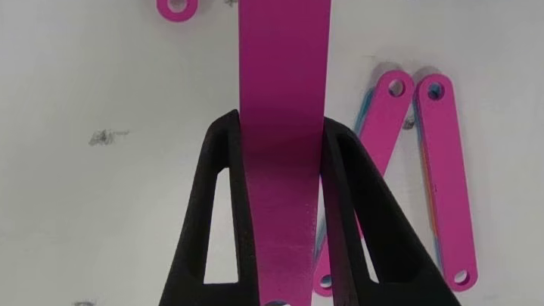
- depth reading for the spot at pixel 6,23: 23.0 cm
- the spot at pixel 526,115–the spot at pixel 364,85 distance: 10.0 cm
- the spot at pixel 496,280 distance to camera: 31.0 cm
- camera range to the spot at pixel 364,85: 26.9 cm
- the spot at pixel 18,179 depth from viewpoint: 24.7 cm
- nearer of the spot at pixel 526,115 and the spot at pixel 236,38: The spot at pixel 236,38
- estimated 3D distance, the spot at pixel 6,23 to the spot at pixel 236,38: 11.3 cm
